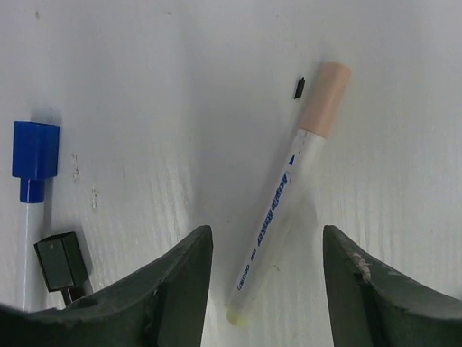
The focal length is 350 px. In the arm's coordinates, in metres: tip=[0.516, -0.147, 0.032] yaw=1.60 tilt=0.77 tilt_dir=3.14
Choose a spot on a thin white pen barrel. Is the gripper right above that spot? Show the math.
Thin white pen barrel: pixel (281, 204)
Spot straight below the gripper: (265, 228)
Offset right in the image: about 0.007 m
Offset up in the image: about 0.011 m
Image right, in the arm's axes = (cos(yaw), sin(yaw)) = (cos(1.60), sin(1.60)) = (-0.029, 1.000)
Image up, in the arm's axes = (-sin(yaw), cos(yaw)) = (-1.000, -0.029)
Move = offset right * image right + offset up * image up = 0.007 * (-0.029, 1.000) + 0.011 * (-1.000, -0.029) = (-0.011, 0.007) m
Goal = tip + move = (0.516, -0.147) + (-0.011, 0.007) = (0.505, -0.140) m
Distance to move = sqrt((-0.011)^2 + 0.007^2) = 0.013 m
Lined up (within 0.02 m)? 0.013 < 0.02, so yes
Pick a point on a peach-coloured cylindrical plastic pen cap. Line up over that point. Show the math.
Peach-coloured cylindrical plastic pen cap: pixel (325, 101)
Spot straight below the gripper: (265, 228)
Offset right in the image: about 0.026 m
Offset up in the image: about 0.054 m
Image right, in the arm's axes = (cos(yaw), sin(yaw)) = (cos(1.60), sin(1.60)) = (-0.029, 1.000)
Image up, in the arm's axes = (-sin(yaw), cos(yaw)) = (-1.000, -0.029)
Move = offset right * image right + offset up * image up = 0.026 * (-0.029, 1.000) + 0.054 * (-1.000, -0.029) = (-0.055, 0.024) m
Goal = tip + move = (0.516, -0.147) + (-0.055, 0.024) = (0.461, -0.123) m
Distance to move = sqrt((-0.055)^2 + 0.024^2) = 0.060 m
Lined up before moving (within 0.02 m)? 0.060 >= 0.02, so no
